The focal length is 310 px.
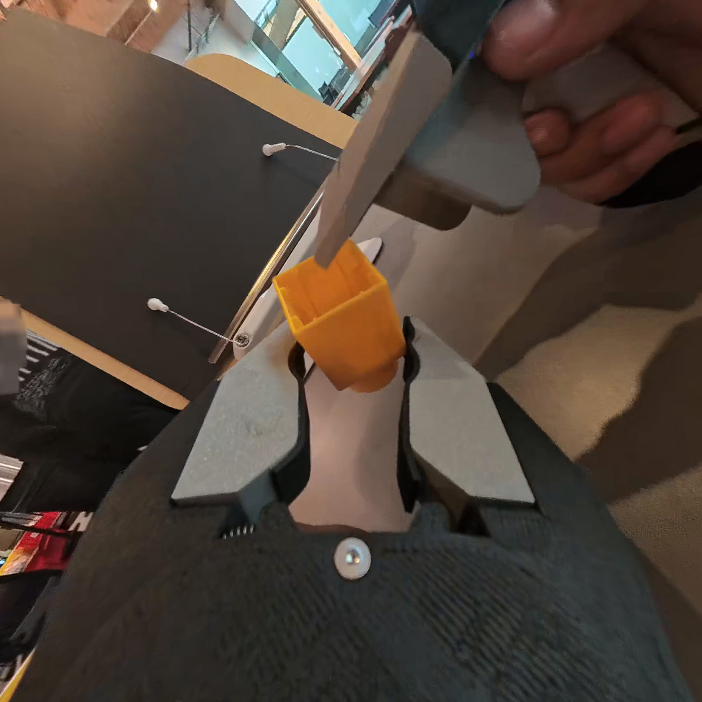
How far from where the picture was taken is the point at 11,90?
0.320m

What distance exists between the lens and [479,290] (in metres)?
0.210

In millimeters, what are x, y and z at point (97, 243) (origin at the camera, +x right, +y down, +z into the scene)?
(-230, -99, 280)

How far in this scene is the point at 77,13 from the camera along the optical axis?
3.481 meters

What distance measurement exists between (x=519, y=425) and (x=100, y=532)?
0.306 feet

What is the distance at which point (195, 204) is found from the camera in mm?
291

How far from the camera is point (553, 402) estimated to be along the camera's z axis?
0.455ft

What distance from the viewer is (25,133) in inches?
12.05

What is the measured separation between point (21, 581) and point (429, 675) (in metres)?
2.640

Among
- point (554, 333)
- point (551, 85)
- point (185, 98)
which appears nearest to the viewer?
point (551, 85)

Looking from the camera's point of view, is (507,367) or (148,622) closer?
(148,622)

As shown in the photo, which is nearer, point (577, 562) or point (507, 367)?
point (577, 562)

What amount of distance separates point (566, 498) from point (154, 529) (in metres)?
0.081

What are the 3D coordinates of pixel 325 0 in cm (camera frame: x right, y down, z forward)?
(-37.1, -526.4, 448.3)

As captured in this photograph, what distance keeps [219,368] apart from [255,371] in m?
0.187

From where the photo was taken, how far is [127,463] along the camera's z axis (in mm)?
1347

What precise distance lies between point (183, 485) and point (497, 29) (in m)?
0.141

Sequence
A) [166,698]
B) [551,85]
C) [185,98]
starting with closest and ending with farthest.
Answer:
[166,698] → [551,85] → [185,98]

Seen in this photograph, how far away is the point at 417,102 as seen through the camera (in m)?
0.081

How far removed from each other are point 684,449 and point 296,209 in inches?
12.12

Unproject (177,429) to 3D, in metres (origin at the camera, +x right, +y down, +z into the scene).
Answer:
(-0.043, 0.019, 0.078)

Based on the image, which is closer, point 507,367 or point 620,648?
point 620,648

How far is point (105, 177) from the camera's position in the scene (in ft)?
0.966
